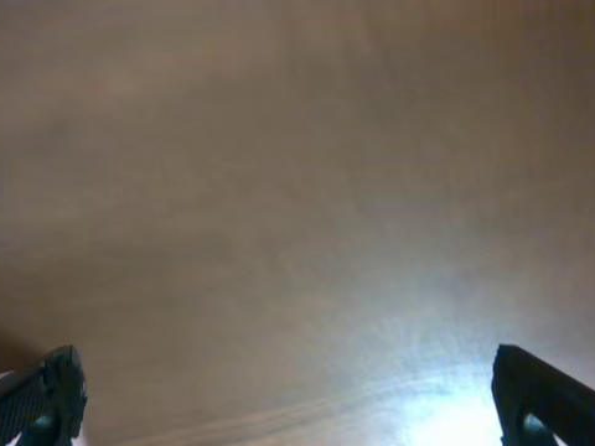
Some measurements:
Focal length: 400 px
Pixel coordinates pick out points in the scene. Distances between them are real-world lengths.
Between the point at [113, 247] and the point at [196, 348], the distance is 9.5 cm.
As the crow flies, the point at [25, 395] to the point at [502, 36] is 36.0 cm.
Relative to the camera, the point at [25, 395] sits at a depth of 7.1 cm.
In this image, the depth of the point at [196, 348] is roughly 29.0 cm.
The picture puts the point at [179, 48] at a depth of 28.1 cm.
